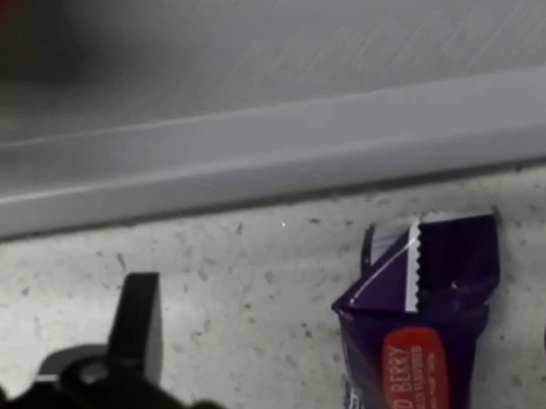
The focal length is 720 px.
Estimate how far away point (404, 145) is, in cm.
18.3
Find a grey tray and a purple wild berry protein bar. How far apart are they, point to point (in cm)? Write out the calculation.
Grey tray: at (303, 29), depth ≈ 18.8 cm
Purple wild berry protein bar: at (413, 311), depth ≈ 19.4 cm
Offset in the image plane ≈ 8.0 cm
Depth offset = 19.4 − 18.8 = 0.6 cm
Straight-line distance = √(offset in the image plane² + depth offset²) = √(8.0² + 0.6²) = 8.0 cm
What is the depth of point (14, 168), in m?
0.19
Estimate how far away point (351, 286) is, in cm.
19.7
